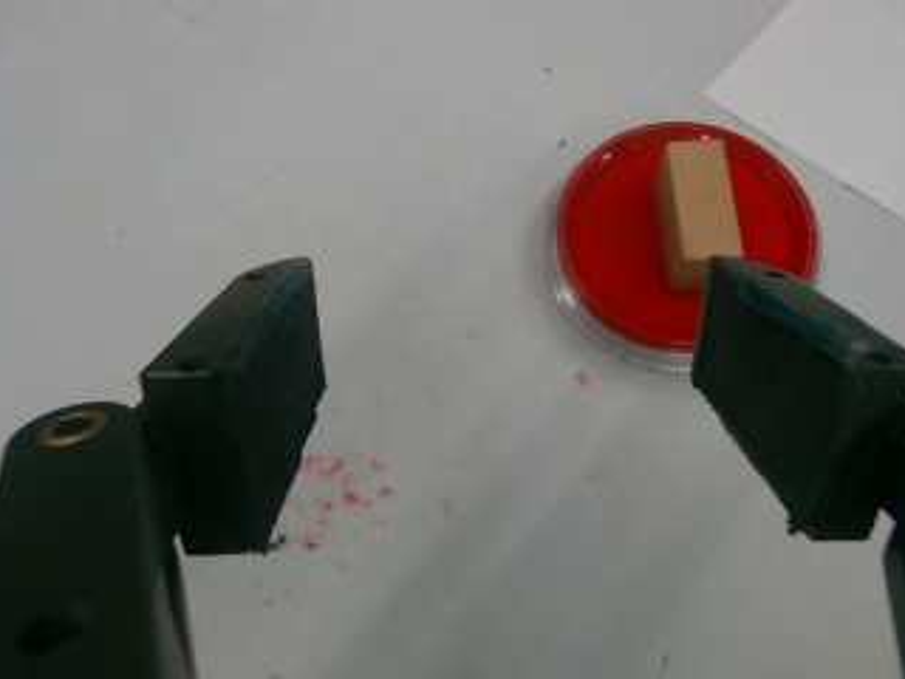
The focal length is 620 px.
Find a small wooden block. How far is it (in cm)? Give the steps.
Position in the image: (691, 190)
Opposite edges: (660, 219), (733, 208)
Size in the image = √((733 − 660)² + (219 − 208)²) = 74 px
True size ≈ 1.9 cm
Distance = focal length × true size / size in the image = 620 × 1.9 / 74 = 15.9 cm
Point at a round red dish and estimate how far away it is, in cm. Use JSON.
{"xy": [609, 233], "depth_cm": 18.5}
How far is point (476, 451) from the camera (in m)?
0.18
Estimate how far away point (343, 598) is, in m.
0.17
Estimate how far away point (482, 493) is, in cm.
17.6
